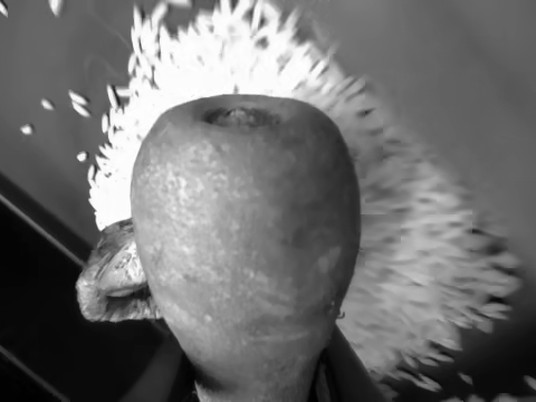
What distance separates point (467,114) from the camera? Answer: 0.074 m
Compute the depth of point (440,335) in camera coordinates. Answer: 0.107 m
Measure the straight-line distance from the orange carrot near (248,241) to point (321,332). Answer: 0.025 m
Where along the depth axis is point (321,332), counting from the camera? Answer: 0.067 m
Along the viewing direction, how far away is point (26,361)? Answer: 0.135 m
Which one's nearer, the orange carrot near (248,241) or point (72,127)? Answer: the orange carrot near (248,241)
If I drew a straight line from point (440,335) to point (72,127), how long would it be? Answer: 0.131 m
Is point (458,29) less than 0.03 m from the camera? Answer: no
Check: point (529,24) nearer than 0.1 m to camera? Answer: yes
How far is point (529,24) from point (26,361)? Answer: 0.181 m
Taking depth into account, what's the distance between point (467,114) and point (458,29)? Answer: 0.017 m
